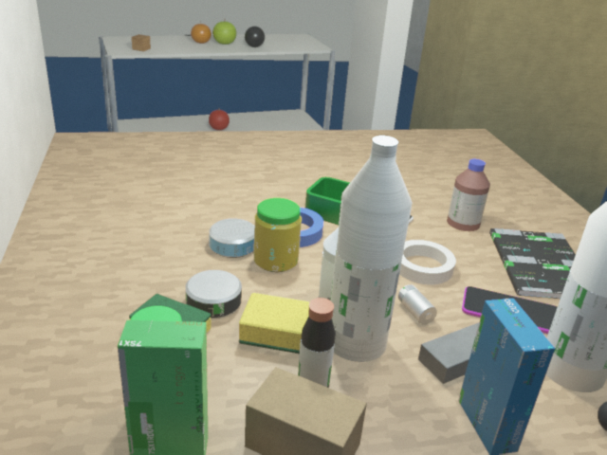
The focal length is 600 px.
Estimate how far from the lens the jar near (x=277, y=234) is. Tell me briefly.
From the viewpoint of this photo, the jar near (x=277, y=234) is 968mm away.
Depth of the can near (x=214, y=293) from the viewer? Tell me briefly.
The depth of the can near (x=214, y=293) is 892mm.
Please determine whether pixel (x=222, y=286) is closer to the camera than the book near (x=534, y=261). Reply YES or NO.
YES
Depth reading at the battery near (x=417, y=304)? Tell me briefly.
From the lens, the battery near (x=417, y=304) is about 911mm away.
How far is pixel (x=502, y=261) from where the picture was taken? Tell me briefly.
Pixel (x=502, y=261) has a depth from the camera of 1088mm.
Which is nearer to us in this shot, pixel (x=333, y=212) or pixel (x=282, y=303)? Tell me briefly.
Measured from the camera, the closer of pixel (x=333, y=212) and pixel (x=282, y=303) is pixel (x=282, y=303).
